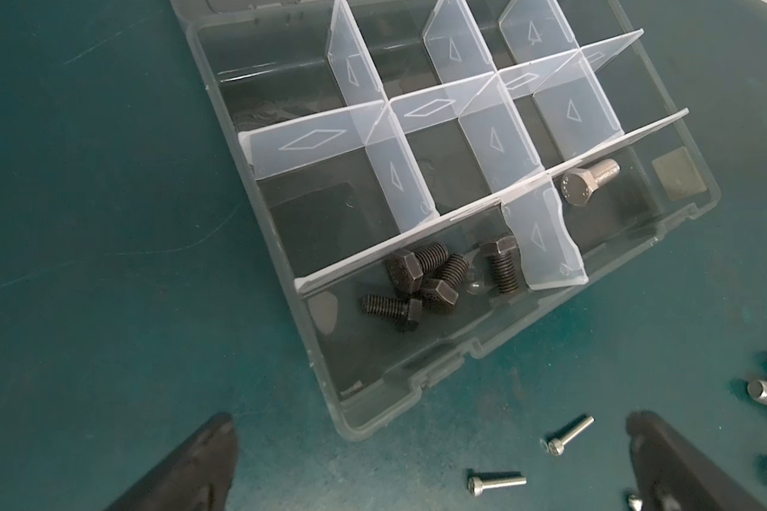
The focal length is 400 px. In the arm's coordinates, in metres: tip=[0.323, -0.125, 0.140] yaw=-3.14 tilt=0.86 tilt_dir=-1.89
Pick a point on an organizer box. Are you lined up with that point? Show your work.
Organizer box: pixel (373, 368)
Going straight down, the gripper lands at: (354, 406)
Gap right in the image ≈ 0.016 m
Gap up in the image ≈ 0.015 m
Image right, in the arm's axes = (cos(yaw), sin(yaw)) = (cos(-3.14), sin(-3.14)) = (-1.000, -0.002)
Image up, in the arm's axes = (-sin(yaw), cos(yaw)) = (0.002, -1.000)
Move = gap right × image right + gap up × image up = 0.016 × (-1.000, -0.002) + 0.015 × (0.002, -1.000) = (-0.016, -0.015) m
Target = tip + move = (0.323, -0.125) + (-0.016, -0.015) = (0.307, -0.140) m
Length of the move = √((-0.016)² + (-0.015)²) = 0.022 m
Lined up (within 0.02 m)? 0.022 ≥ 0.02, so no
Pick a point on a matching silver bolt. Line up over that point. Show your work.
Matching silver bolt: pixel (588, 181)
Going straight down, the gripper lands at: (354, 406)
Gap right in the image ≈ 0.157 m
Gap up in the image ≈ 0.130 m
Image right, in the arm's axes = (cos(yaw), sin(yaw)) = (cos(-3.14), sin(-3.14)) = (-1.000, -0.002)
Image up, in the arm's axes = (-sin(yaw), cos(yaw)) = (0.002, -1.000)
Move = gap right × image right + gap up × image up = 0.157 × (-1.000, -0.002) + 0.130 × (0.002, -1.000) = (-0.157, -0.130) m
Target = tip + move = (0.323, -0.125) + (-0.157, -0.130) = (0.166, -0.255) m
Length of the move = √((-0.157)² + (-0.130)²) = 0.204 m
Already lined up (within 0.02 m)? 0.204 ≥ 0.02, so no
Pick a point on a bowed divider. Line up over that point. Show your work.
Bowed divider: pixel (541, 239)
Going straight down, the gripper lands at: (354, 406)
Gap right in the image ≈ 0.107 m
Gap up in the image ≈ 0.083 m
Image right, in the arm's axes = (cos(yaw), sin(yaw)) = (cos(-3.14), sin(-3.14)) = (-1.000, -0.002)
Image up, in the arm's axes = (-sin(yaw), cos(yaw)) = (0.002, -1.000)
Move = gap right × image right + gap up × image up = 0.107 × (-1.000, -0.002) + 0.083 × (0.002, -1.000) = (-0.107, -0.083) m
Target = tip + move = (0.323, -0.125) + (-0.107, -0.083) = (0.216, -0.208) m
Length of the move = √((-0.107)² + (-0.083)²) = 0.135 m
Already lined up (within 0.02 m)? 0.135 ≥ 0.02, so no
